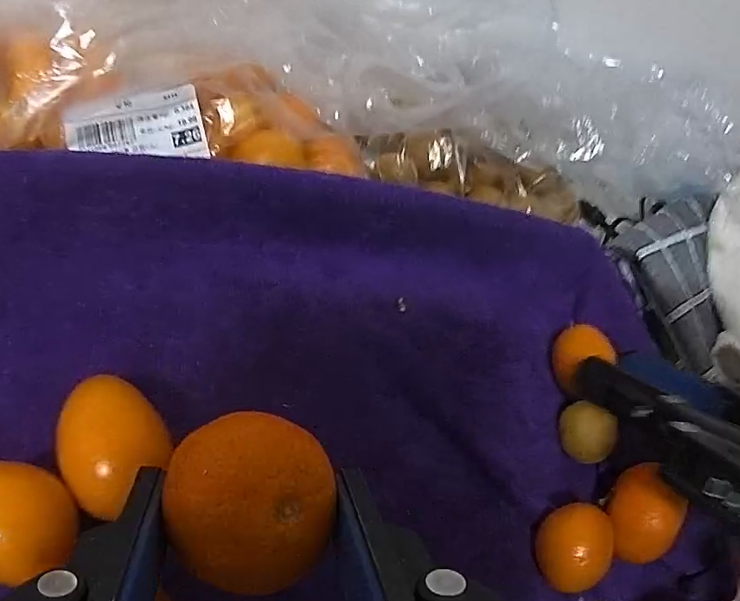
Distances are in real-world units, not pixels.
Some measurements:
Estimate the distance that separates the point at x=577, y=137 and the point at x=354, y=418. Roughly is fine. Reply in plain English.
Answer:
Just about 172 mm.
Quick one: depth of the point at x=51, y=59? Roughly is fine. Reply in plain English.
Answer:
About 167 mm from the camera.
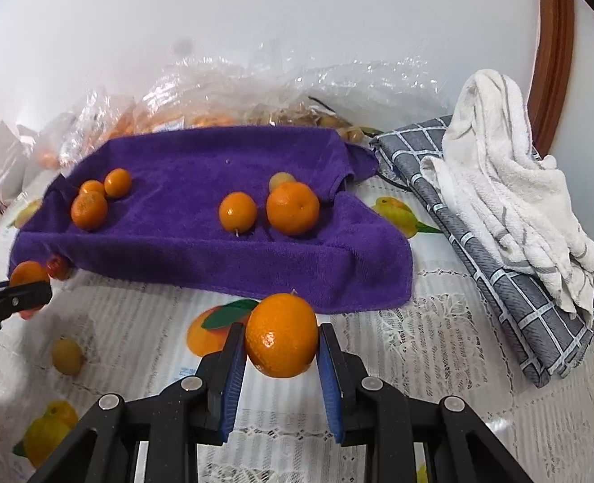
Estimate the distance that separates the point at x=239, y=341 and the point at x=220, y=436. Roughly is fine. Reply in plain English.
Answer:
Just about 44 mm.
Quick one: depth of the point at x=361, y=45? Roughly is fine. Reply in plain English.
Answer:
About 348 mm from the camera.
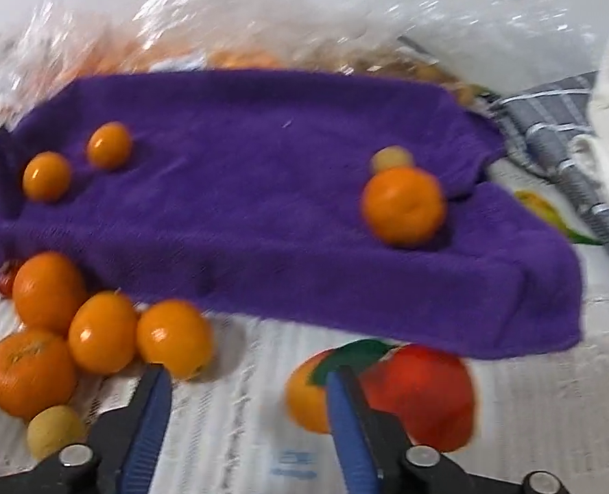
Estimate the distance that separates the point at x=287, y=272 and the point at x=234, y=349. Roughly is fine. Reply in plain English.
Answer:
Just about 42 mm.
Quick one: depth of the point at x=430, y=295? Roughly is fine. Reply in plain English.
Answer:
About 175 mm from the camera.
